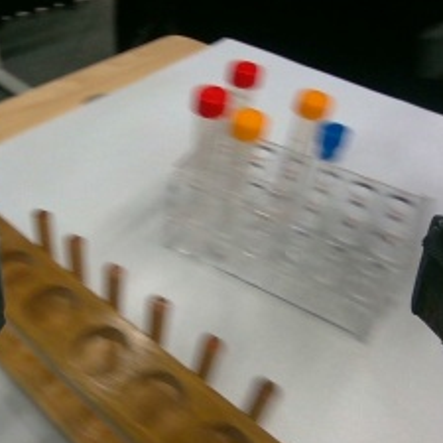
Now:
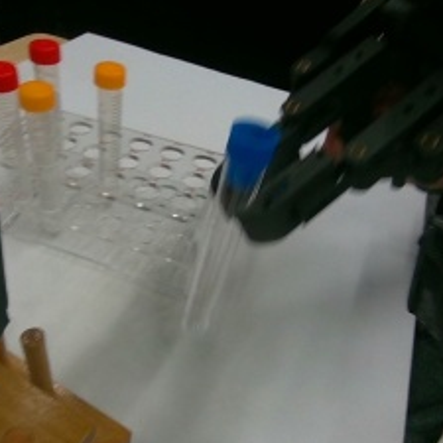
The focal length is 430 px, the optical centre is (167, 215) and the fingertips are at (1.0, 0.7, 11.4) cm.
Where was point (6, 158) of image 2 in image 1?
[195, 180]
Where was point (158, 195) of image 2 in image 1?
[353, 236]
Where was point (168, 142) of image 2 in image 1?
[355, 176]
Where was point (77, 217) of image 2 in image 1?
[255, 245]
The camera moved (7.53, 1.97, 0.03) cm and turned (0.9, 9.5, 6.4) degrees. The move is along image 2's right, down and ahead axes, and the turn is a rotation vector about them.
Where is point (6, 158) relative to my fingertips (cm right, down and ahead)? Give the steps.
In image 1: (195, 180)
Lens distortion: small
Corrected for the turn = (195, 180) rotated by (-0.9, -9.5, -6.4) degrees = (120, 188)
Shift in x = 120 - 6 = 114 px
Pixels from centre = 120 - 167 = -47 px
Depth = (focal length * move right - pixels from centre * move ahead) / shift = (430 * 7.53 - (-47) * 0.03) / 114 = (3237.9 - (-1.41)) / 114 = 3239.31 / 114 = 28.4 cm
Right of the camera = (x - centre x) * depth / focal length = (6 - 167) * 28.4 / 430 = -10.6 cm
Down from the camera = (y - centre y) * depth / focal length = (158 - 215) * 28.4 / 430 = -3.8 cm
From the fingertips = (right, down, depth) - fingertips = (-10.6, -3.8, 28.4) - (1.0, 0.7, 11.4) = (-11.6, -4.5, 17.0) cm
Between the fingers? no
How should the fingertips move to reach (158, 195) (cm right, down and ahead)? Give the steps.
In image 1: (353, 236)
Lens distortion: small
Corrected for the turn = (353, 236) rotated by (-0.9, -9.5, -6.4) degrees = (275, 226)
Shift in x = 275 - 158 = 117 px
Pixels from centre = 275 - 167 = 108 px
Depth = (focal length * move right - pixels from centre * move ahead) / shift = (430 * 7.53 - 108 * 0.03) / 117 = (3237.9 - 3.24) / 117 = 3234.66 / 117 = 27.6 cm
Right of the camera = (x - centre x) * depth / focal length = (158 - 167) * 27.6 / 430 = -0.6 cm
Down from the camera = (y - centre y) * depth / focal length = (195 - 215) * 27.6 / 430 = -1.3 cm
From the fingertips = (right, down, depth) - fingertips = (-0.6, -1.3, 27.6) - (1.0, 0.7, 11.4) = (-1.6, -2.0, 16.2) cm
Between the fingers? no
